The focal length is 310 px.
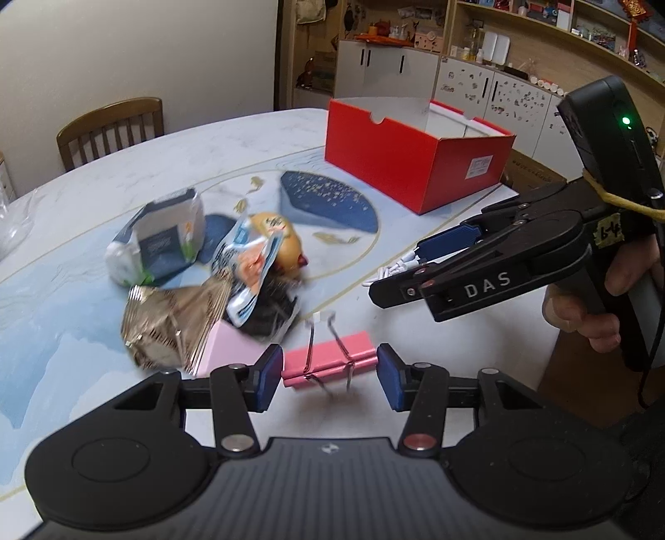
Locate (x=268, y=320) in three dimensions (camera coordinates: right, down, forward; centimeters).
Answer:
(-4.4, 3.1, 21.7)

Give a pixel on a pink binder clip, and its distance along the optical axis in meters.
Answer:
(328, 360), 0.149 meters

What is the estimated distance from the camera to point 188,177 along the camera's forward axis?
17.01 inches

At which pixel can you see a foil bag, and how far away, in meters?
(175, 324), 0.185 meters

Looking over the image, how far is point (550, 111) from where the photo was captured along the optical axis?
4.416 feet

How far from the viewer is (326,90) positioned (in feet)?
8.541

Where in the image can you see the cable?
(393, 271)

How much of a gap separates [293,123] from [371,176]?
0.338 m

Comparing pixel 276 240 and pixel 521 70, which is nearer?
pixel 276 240

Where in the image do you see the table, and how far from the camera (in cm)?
(83, 299), 24.3 cm

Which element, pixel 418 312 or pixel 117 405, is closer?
pixel 117 405

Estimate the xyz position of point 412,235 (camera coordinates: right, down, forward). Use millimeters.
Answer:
(100, -49, 363)

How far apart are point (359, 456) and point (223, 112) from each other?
4.953ft

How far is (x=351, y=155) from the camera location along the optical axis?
450 millimetres

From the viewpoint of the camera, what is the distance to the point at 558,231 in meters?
0.105

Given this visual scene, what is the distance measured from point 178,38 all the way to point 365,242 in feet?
4.077

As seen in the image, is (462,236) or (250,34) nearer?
(462,236)

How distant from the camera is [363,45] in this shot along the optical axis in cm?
205.9

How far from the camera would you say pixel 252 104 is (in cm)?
131.5

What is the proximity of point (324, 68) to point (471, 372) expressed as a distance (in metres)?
3.045

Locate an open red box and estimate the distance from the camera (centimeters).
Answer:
(416, 166), 36.6 centimeters

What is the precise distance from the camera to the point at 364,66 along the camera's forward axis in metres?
2.161
